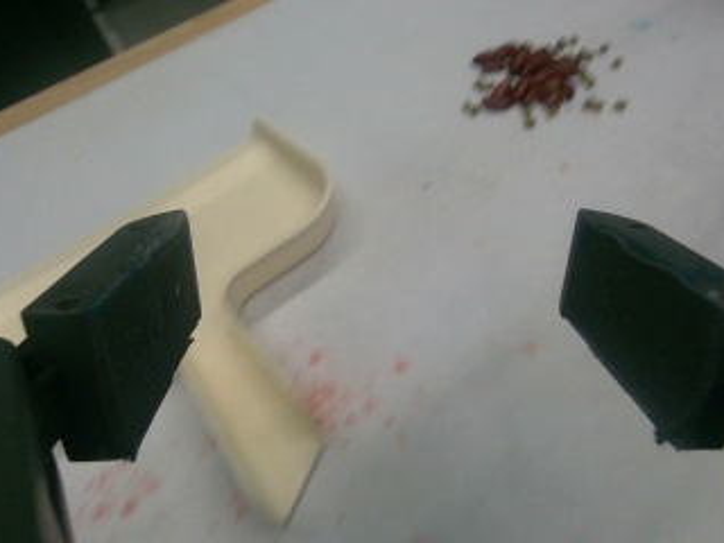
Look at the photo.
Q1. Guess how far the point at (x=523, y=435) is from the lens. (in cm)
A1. 15.8 cm

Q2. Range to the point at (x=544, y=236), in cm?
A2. 21.0 cm

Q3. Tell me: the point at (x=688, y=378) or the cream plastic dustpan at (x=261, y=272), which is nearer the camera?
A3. the point at (x=688, y=378)

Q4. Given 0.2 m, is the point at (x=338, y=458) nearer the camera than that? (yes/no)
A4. yes

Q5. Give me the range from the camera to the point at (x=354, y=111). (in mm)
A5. 294 mm

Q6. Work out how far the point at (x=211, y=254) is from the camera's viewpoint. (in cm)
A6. 23.4 cm

